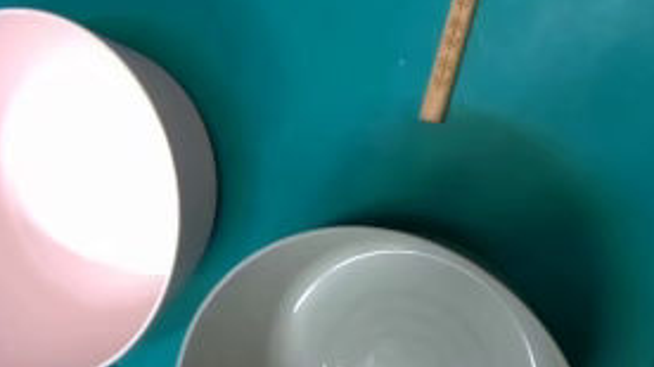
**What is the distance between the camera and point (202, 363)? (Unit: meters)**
0.238m

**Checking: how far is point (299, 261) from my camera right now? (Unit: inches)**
9.4in

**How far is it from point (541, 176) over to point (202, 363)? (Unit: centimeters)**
11.7cm

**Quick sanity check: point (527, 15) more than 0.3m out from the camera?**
no

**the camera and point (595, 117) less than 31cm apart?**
yes

